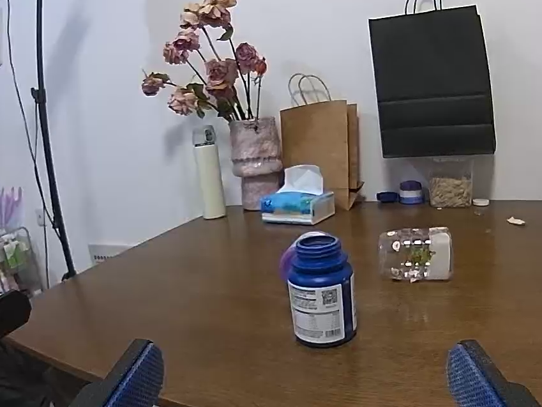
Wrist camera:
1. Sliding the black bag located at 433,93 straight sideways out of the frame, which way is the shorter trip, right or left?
right
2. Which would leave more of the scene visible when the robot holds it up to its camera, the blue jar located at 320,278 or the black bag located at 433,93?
the blue jar
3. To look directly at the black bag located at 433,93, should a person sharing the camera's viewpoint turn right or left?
right
